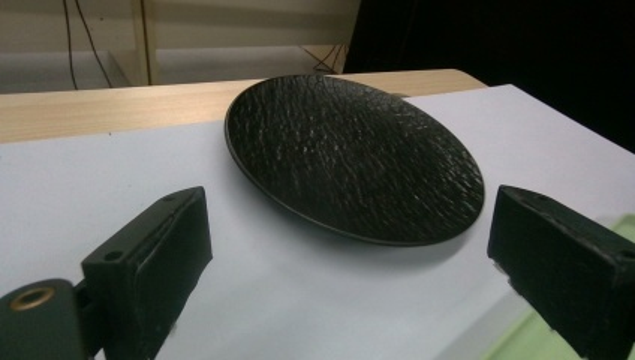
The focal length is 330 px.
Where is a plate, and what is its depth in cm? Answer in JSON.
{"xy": [352, 153], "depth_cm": 26.7}
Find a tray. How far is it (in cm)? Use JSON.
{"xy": [547, 341], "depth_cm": 18.4}
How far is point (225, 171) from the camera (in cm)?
22.8
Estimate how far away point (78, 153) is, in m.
0.205
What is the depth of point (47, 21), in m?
1.000
